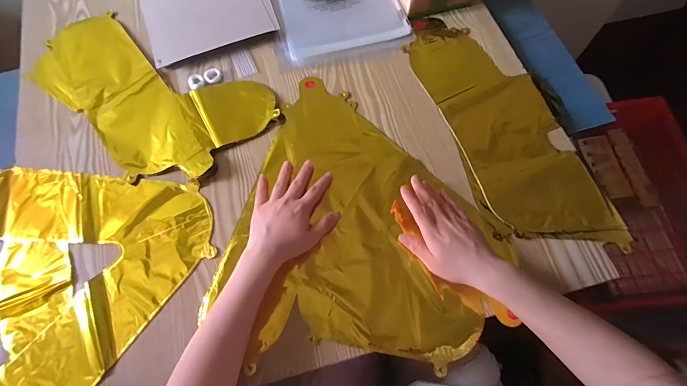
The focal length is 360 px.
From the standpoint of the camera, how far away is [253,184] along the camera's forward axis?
520 mm

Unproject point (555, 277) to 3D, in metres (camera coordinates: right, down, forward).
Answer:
(0.268, 0.107, 0.461)

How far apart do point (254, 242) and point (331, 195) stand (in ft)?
0.421

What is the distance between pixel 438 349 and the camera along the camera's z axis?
432mm

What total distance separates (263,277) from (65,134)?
15.91 inches

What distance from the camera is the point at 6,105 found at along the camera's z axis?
1.988 ft

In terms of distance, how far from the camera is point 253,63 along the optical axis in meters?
0.601

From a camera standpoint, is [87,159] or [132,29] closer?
[87,159]

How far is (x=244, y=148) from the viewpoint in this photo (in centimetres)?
53.7

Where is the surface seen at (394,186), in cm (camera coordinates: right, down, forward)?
(7.1, -0.9, 51.2)

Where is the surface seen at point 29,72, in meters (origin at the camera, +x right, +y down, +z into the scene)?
(-0.529, -0.203, 0.596)

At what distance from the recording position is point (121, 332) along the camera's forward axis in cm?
43.8

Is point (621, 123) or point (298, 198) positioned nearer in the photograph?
point (298, 198)

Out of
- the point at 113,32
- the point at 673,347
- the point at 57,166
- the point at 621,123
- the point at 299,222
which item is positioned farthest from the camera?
the point at 621,123

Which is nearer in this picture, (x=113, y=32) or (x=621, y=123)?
(x=113, y=32)

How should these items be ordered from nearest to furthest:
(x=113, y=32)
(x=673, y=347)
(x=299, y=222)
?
(x=299, y=222)
(x=113, y=32)
(x=673, y=347)

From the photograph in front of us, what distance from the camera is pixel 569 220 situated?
488 millimetres

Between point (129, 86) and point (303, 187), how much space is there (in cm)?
34.7

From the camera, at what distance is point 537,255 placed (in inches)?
18.57

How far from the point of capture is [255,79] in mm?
589

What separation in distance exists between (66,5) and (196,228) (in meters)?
0.530

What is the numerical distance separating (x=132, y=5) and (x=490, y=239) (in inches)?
29.05

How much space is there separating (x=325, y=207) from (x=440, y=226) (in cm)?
15.4
